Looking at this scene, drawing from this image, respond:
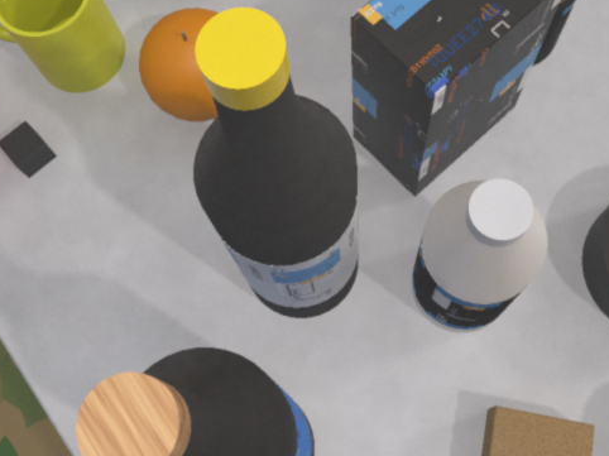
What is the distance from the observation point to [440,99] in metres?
0.420

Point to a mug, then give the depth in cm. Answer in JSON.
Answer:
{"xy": [44, 5], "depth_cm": 59.3}

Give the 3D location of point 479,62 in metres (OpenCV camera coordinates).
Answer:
(0.090, -0.085, 0.421)

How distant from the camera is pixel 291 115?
0.307 m

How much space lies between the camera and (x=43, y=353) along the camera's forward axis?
0.553 m

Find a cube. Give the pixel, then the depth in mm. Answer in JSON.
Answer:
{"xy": [27, 149], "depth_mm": 568}

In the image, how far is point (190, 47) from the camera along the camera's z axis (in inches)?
20.84

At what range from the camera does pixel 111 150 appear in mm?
590

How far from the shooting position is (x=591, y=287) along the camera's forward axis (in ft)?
1.748

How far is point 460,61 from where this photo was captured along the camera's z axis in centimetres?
41.2

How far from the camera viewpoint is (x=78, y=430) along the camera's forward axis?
0.786ft
